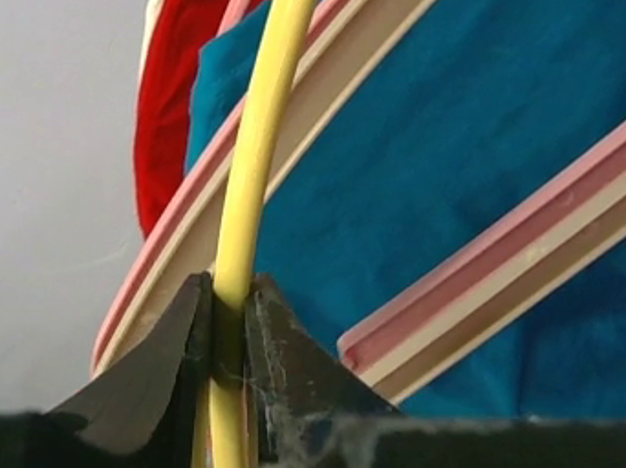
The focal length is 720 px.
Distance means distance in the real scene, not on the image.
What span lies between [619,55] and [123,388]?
0.830ft

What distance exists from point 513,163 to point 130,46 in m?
0.377

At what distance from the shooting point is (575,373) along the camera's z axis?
0.392 m

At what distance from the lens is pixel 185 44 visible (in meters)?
0.362

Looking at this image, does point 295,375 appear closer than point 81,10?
Yes

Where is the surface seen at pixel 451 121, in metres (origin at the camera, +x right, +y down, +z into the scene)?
(0.054, -0.045, 0.289)

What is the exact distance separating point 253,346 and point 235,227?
26mm

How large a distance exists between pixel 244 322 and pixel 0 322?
0.626 metres

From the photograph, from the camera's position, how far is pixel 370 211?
0.304m

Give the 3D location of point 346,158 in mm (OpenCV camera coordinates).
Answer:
(13, -31, 293)

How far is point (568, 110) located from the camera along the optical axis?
0.287 meters

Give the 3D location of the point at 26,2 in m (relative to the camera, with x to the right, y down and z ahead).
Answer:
(-0.227, -0.183, 0.537)

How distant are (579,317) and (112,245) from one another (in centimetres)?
41.4

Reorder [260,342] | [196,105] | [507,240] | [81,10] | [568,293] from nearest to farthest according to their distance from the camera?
[260,342] < [507,240] < [196,105] < [568,293] < [81,10]

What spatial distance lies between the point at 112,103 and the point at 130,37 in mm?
58

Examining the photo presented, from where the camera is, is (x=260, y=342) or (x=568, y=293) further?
(x=568, y=293)

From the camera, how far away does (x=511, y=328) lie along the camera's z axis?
37.4 cm

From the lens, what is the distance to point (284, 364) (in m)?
0.093

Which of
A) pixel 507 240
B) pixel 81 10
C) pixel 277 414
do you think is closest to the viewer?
pixel 277 414

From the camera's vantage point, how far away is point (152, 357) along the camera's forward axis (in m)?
0.094

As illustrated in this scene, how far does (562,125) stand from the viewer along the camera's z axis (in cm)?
29.0

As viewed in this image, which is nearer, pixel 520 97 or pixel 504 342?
pixel 520 97

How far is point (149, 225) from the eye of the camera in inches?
15.73
